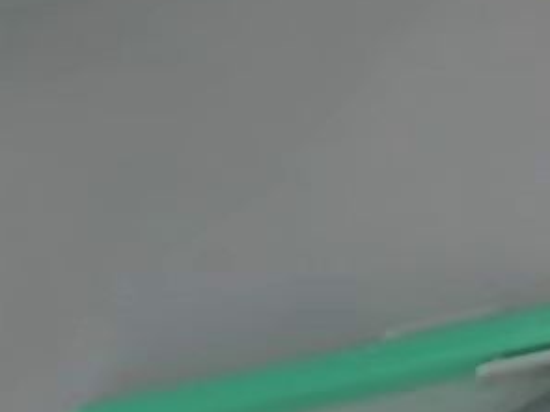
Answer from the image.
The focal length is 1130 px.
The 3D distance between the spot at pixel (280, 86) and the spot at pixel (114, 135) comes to 4 centimeters.
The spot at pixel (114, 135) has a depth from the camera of 29 centimeters.
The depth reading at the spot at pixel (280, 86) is 28 centimeters.
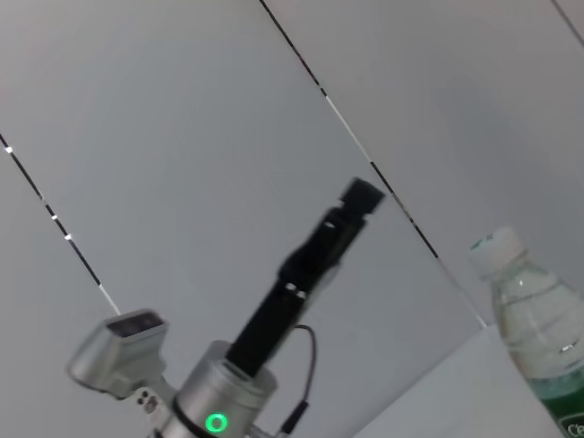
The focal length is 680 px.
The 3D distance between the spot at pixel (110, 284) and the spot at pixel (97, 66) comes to 28 centimeters.
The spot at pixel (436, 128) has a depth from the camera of 82 centimeters.
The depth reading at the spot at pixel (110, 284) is 87 centimeters.
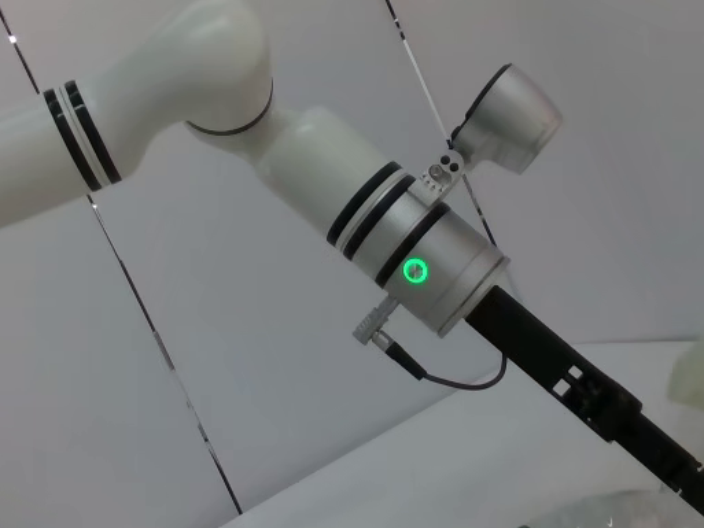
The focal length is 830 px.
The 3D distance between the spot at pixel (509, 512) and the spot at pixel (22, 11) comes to 67 centimeters.
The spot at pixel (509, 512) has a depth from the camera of 60 centimeters.
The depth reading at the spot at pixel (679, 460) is 45 centimeters.
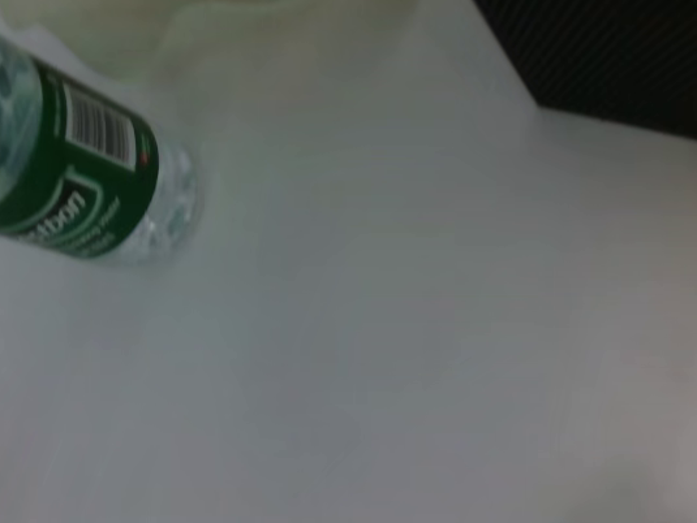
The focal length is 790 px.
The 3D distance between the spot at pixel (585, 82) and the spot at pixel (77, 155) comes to 16 centimeters.
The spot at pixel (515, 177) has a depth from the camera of 26 centimeters.
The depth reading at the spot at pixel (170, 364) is 31 centimeters.
